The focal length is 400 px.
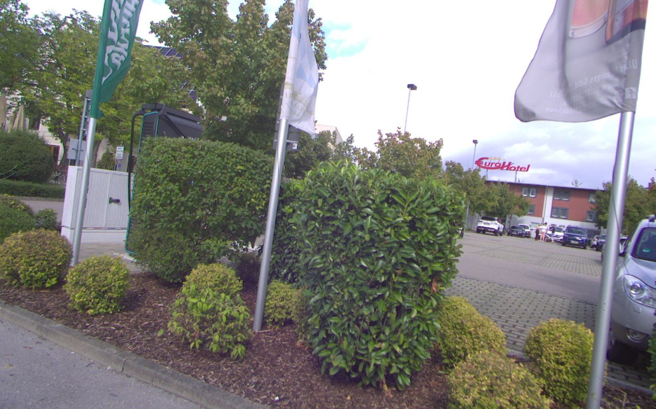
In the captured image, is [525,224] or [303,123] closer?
[303,123]

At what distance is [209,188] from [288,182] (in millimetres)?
929

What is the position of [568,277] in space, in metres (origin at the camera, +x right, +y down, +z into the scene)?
(7.07, 2.07, 11.59)

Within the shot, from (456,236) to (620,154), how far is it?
1447 mm

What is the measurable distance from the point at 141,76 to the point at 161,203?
7448mm

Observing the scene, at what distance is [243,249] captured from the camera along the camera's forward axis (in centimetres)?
482

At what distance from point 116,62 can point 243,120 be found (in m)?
4.78

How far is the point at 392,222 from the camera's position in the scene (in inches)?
100

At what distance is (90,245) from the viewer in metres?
6.91

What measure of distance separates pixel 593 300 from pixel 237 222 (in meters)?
7.88

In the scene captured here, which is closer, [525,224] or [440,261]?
[440,261]

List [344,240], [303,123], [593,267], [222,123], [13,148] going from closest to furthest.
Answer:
[344,240] < [303,123] < [222,123] < [13,148] < [593,267]

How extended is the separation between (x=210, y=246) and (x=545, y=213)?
71.2 meters

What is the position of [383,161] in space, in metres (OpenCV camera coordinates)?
(2.92, -2.19, 20.80)

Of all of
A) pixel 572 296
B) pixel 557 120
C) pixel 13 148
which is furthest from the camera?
pixel 13 148

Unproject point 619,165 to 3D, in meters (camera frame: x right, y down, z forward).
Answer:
(2.18, -0.28, 2.93)

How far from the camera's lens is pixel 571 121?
11.1 ft

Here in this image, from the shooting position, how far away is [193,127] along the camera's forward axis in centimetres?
666

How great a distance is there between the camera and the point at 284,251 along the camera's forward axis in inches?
189

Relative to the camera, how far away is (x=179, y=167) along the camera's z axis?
441cm

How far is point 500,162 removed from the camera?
230 ft

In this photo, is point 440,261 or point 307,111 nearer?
point 440,261

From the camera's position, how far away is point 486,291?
7.89 meters
